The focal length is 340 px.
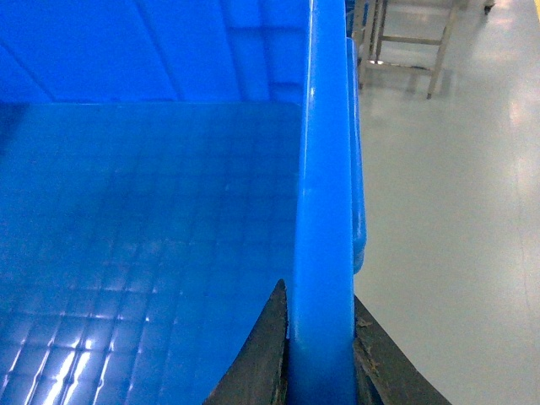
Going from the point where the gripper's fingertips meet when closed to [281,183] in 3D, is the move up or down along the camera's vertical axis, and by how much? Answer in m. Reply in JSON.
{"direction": "up", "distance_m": 0.045}

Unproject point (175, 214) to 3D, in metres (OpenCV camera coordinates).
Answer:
(-0.081, 0.004, 0.275)

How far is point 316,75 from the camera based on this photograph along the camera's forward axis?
11.5 centimetres

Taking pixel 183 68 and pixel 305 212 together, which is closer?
pixel 305 212

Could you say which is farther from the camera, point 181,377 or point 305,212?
point 181,377

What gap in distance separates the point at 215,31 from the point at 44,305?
244mm

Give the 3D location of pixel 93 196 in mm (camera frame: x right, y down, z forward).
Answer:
(-157, -11, 290)

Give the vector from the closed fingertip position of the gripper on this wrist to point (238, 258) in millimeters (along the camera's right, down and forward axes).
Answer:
(-37, 15, 157)

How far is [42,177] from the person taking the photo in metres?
0.307

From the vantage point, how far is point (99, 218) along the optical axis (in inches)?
11.09

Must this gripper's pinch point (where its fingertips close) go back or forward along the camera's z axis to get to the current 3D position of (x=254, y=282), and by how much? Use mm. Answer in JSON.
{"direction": "forward", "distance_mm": 144}

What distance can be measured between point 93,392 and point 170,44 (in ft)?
0.857

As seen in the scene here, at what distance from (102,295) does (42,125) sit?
0.200 m

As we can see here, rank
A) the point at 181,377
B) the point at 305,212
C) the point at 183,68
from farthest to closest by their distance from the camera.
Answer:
the point at 183,68
the point at 181,377
the point at 305,212

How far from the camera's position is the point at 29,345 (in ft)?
0.789

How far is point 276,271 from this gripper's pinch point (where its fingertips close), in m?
0.084

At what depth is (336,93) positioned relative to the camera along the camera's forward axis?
11.2cm

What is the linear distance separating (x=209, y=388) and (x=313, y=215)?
0.565 feet

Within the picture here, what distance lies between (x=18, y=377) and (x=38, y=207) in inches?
5.37

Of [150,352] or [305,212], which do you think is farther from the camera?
[150,352]

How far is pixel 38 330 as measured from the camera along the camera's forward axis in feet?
0.802

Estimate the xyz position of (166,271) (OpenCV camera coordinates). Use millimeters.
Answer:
(-82, 47, 256)

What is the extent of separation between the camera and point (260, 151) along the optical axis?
0.298 meters

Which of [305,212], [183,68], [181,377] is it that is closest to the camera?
[305,212]

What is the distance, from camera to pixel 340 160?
0.103 meters

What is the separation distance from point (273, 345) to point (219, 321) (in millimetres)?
174

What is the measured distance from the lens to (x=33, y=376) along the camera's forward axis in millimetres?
231
